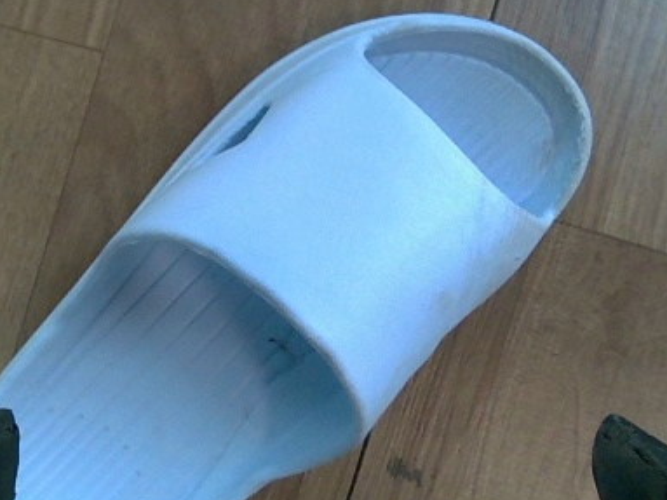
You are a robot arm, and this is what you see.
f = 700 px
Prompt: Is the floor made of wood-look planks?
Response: Yes, it is.

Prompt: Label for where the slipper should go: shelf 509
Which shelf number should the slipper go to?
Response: The slipper should go to shelf 509.

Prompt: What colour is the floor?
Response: The floor is brown.

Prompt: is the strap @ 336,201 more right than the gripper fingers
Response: Yes.

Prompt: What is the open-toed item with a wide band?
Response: A slide sandal.

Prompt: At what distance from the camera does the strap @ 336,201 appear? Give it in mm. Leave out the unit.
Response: 186

